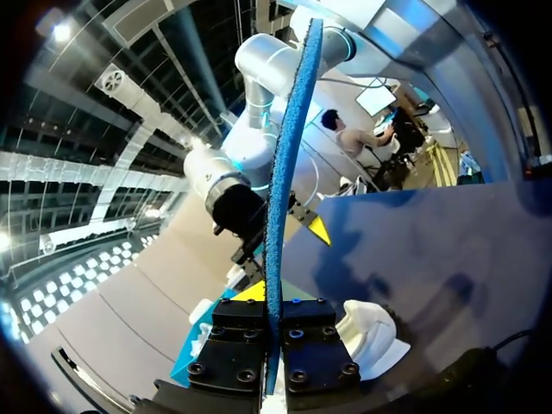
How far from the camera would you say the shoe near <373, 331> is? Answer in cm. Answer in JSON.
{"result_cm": 15.0}
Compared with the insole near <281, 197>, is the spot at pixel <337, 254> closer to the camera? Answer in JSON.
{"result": false}
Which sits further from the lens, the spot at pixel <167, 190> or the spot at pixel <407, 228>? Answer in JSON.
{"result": "spot at pixel <167, 190>"}
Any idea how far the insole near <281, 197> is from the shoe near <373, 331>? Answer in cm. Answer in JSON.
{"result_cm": 19.6}
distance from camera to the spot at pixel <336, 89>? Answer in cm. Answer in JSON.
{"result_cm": 204.8}
